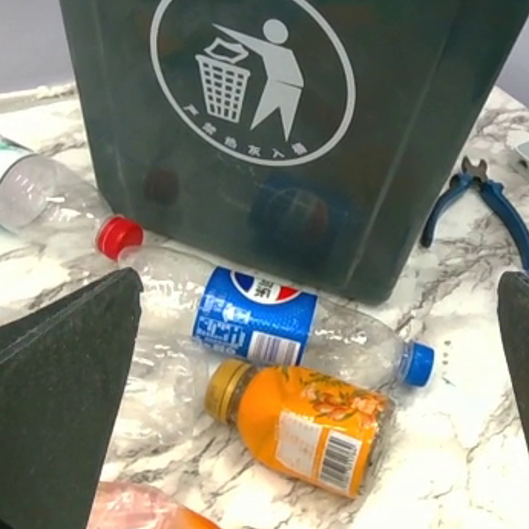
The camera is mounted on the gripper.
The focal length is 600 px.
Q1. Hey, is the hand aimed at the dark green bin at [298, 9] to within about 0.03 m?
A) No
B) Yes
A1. A

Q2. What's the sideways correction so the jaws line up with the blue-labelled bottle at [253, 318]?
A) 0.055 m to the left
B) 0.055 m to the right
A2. A

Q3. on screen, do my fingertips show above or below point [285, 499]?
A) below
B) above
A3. B

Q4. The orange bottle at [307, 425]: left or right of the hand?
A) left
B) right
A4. A

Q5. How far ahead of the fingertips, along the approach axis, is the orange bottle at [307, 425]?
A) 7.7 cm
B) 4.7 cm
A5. B

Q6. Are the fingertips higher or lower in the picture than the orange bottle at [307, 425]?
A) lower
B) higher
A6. B

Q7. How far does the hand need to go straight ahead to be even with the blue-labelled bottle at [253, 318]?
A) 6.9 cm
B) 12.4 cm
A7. B

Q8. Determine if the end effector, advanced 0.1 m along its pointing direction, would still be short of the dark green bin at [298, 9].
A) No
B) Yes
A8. B

